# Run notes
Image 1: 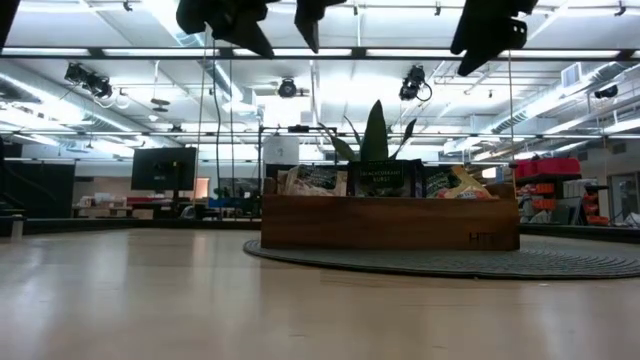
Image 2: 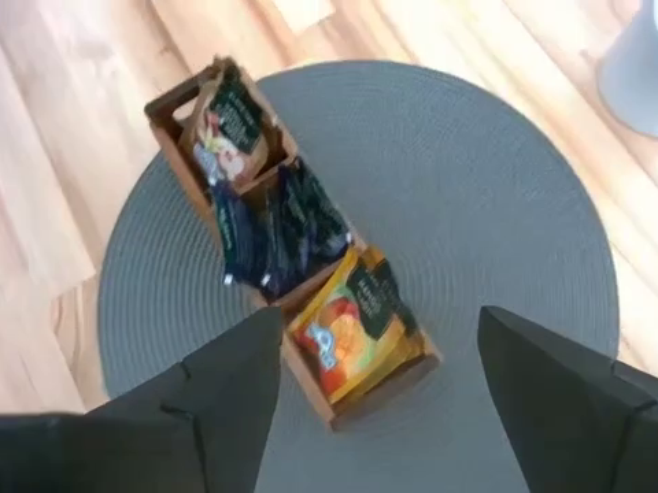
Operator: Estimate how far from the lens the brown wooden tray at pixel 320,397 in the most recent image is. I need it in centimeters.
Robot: About 25.2 centimeters.
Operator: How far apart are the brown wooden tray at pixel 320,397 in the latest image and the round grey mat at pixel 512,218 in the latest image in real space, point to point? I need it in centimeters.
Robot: About 18.6 centimeters.
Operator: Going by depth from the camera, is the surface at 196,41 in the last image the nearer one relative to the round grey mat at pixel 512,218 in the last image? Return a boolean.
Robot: False
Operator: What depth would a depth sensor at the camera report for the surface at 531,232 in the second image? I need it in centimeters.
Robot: About 31.4 centimeters.
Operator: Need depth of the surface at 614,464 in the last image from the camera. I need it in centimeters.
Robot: About 6.1 centimeters.
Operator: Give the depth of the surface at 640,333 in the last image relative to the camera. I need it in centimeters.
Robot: About 29.2 centimeters.
